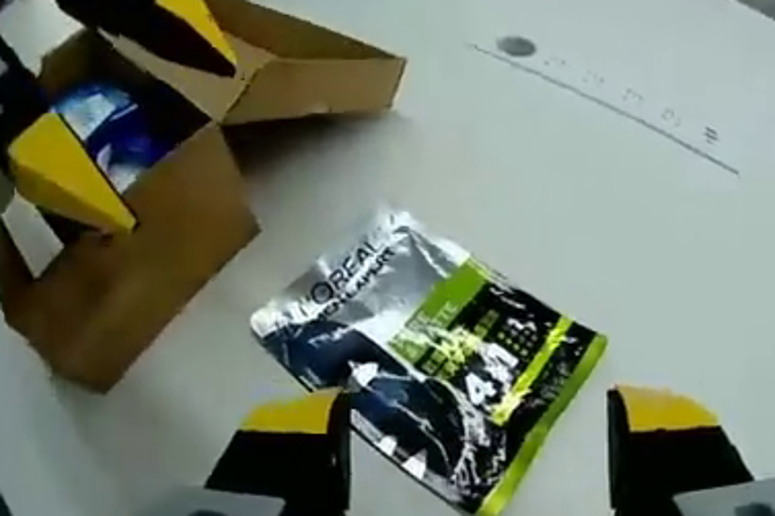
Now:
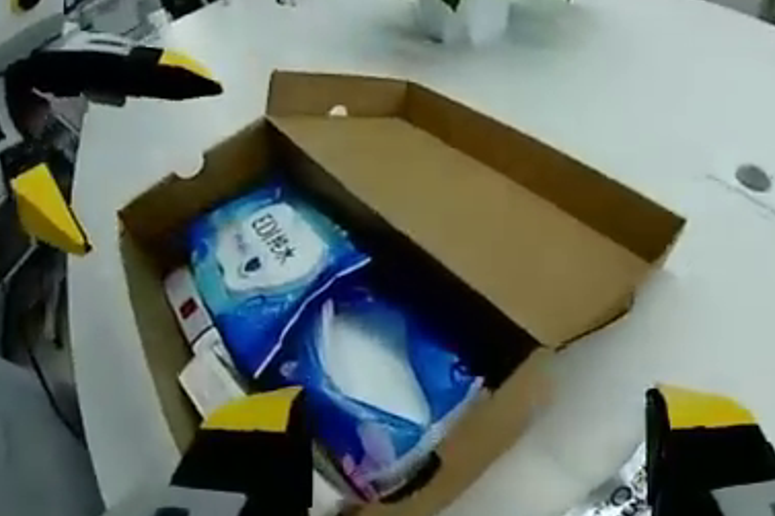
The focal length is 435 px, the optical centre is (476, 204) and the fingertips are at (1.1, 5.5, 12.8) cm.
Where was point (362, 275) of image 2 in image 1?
[131, 120]
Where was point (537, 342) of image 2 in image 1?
[210, 119]
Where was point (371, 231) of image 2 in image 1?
[143, 88]
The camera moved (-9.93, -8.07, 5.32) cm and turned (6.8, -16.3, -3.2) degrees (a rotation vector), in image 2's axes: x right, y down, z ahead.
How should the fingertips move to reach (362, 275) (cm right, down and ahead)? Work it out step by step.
Match in image 1: (131, 120)
Lens distortion: too large to triangulate
Estimated depth ≈ 24.1 cm
Right of the camera ≈ -6.6 cm
Down from the camera ≈ 4.1 cm
Offset = (right, down, depth) − fingertips = (-6.6, 4.1, 24.1) − (1.1, 5.5, 12.8) = (-7.7, -1.4, 11.3) cm
Is that point where the fingertips would close? no
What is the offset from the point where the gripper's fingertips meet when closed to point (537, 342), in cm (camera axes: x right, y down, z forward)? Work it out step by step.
Match in image 1: (210, 119)
Lens distortion: too large to triangulate
Estimated depth ≈ 16.6 cm
Right of the camera ≈ 2.4 cm
Down from the camera ≈ 5.5 cm
Offset = (right, down, depth) − fingertips = (2.4, 5.5, 16.6) − (1.1, 5.5, 12.8) = (1.3, 0.0, 3.8) cm
Is that point where the fingertips would close? no
